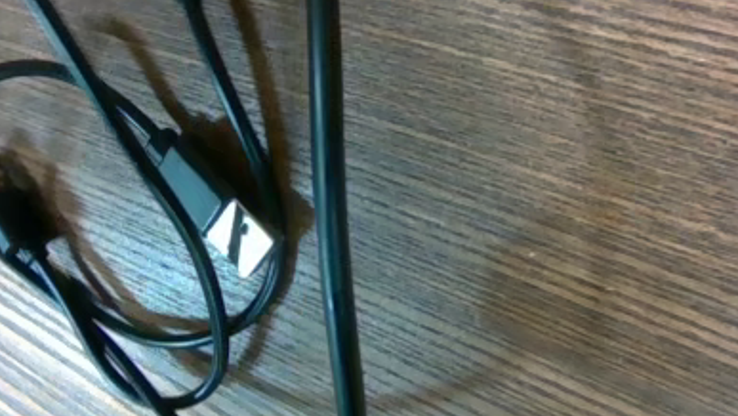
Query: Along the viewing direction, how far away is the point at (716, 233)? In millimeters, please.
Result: Roughly 93 millimeters.
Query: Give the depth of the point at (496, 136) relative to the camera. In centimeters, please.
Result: Roughly 10 centimeters.
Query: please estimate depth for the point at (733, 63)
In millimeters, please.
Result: Roughly 86 millimeters.
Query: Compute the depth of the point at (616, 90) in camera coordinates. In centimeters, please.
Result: Roughly 9 centimeters.
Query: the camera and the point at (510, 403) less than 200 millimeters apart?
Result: Yes.
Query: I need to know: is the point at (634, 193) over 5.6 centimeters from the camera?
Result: Yes.
